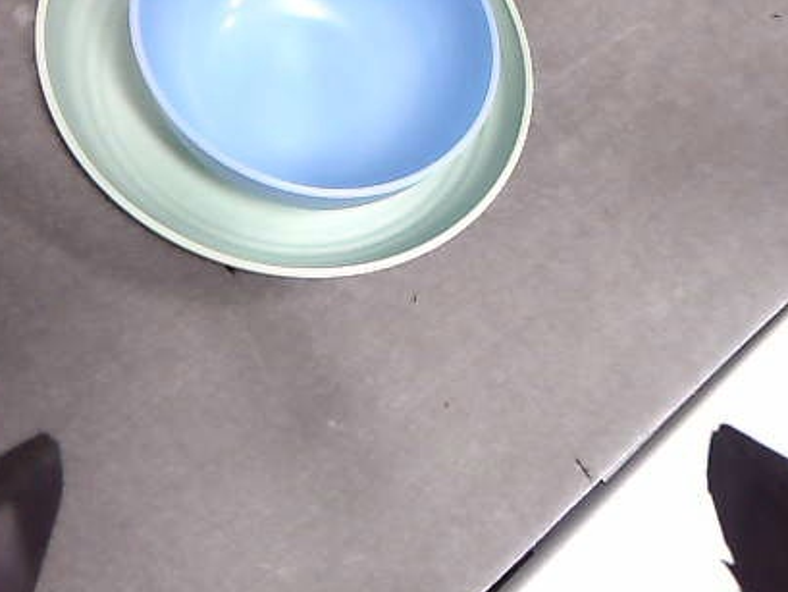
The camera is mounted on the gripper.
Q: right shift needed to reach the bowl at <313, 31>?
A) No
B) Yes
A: A) No
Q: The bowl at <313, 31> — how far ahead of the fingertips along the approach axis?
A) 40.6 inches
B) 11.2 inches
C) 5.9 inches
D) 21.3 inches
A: B) 11.2 inches
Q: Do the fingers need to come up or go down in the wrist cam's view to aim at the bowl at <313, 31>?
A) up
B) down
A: A) up
